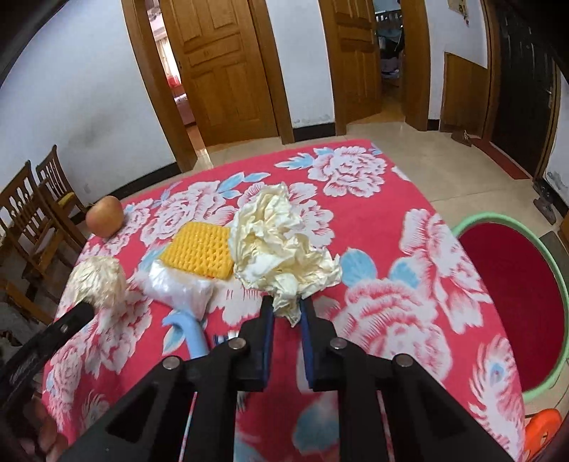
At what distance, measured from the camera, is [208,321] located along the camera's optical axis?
161 mm

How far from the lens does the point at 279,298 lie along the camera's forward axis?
116mm

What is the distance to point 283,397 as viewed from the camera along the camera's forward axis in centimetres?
11.6

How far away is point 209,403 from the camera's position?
0.047 m

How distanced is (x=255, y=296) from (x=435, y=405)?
146 mm

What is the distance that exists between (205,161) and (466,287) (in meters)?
1.944

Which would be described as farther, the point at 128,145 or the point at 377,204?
the point at 128,145

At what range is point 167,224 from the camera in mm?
260

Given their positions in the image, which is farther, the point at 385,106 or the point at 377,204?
the point at 385,106

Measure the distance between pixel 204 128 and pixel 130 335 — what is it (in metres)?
2.129

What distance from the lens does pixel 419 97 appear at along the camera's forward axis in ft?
4.513

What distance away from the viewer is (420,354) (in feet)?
0.381

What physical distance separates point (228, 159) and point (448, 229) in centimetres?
173.3

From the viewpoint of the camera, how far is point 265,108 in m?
1.549

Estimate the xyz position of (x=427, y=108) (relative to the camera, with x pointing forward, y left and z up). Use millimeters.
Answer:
(1422, -1333, 1303)

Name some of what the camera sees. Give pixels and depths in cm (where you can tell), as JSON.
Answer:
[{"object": "yellow foam fruit net", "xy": [197, 250]}, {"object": "loosely crumpled cream paper wad", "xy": [280, 248], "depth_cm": 11.6}, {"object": "clear crumpled plastic bag", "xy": [181, 290]}]

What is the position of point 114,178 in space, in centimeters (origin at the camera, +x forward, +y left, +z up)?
(148.3, 158.5, 63.8)

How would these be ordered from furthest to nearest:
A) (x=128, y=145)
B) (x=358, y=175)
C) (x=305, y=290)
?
(x=128, y=145), (x=358, y=175), (x=305, y=290)
